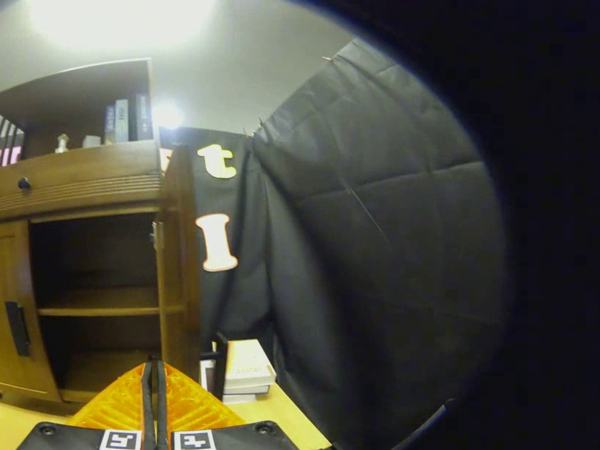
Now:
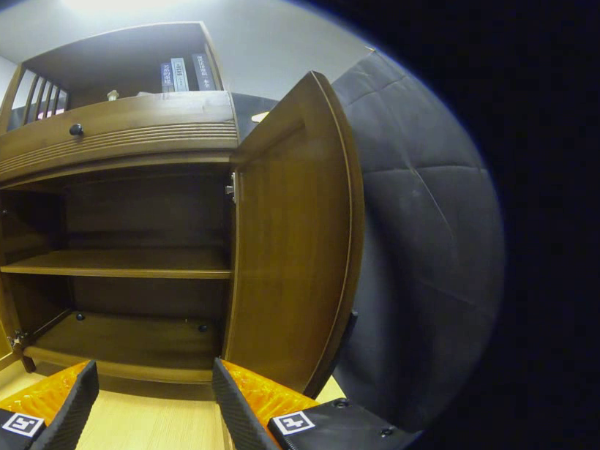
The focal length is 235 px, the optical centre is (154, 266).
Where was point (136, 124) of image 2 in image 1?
[75, 178]
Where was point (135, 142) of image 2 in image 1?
[75, 196]
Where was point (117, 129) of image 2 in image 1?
[59, 183]
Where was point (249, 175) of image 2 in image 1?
[161, 224]
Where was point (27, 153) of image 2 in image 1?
out of view
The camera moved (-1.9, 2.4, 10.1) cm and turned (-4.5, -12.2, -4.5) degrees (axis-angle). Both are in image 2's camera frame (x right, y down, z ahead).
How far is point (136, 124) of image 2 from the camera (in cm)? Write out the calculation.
In image 1: (75, 178)
Lens distortion: too large to triangulate
Depth ~ 30.3 cm
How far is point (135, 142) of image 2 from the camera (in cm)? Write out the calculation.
In image 1: (75, 196)
Lens distortion: too large to triangulate
Depth ~ 30.9 cm
